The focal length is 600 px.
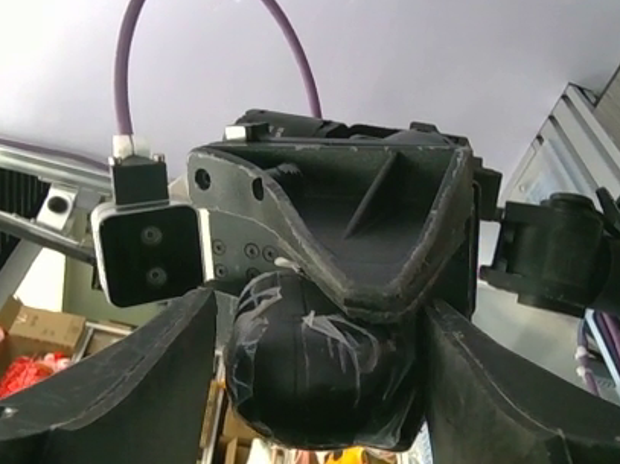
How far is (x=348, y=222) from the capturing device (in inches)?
6.60

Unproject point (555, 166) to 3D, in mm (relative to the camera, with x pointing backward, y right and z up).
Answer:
(-690, 288, 77)

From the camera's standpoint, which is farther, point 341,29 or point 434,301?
point 341,29

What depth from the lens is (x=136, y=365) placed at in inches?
3.69

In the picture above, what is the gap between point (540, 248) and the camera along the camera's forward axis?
0.435m

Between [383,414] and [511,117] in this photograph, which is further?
[511,117]

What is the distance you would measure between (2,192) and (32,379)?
125.4 cm

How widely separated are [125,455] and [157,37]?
0.676m

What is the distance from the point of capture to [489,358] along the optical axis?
0.098 m

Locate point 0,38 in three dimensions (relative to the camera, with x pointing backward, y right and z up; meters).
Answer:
(-0.698, -0.359, 0.225)

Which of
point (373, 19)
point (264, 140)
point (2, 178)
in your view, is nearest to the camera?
point (264, 140)

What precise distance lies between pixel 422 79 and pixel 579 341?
1.133 feet

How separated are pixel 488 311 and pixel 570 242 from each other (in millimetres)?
356

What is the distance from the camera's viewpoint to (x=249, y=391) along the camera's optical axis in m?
0.121

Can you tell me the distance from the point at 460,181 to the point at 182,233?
13.4 cm

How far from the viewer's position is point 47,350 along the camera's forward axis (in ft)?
13.240

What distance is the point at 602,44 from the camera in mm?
668

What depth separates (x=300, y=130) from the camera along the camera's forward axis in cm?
28.4

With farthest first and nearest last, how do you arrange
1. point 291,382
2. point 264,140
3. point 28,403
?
point 264,140
point 291,382
point 28,403

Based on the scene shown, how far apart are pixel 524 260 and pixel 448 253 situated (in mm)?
315

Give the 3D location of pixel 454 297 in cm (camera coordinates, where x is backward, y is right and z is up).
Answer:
(-19.6, 4.8, -2.2)

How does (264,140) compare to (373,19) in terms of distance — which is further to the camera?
(373,19)

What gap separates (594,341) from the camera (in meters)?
0.548
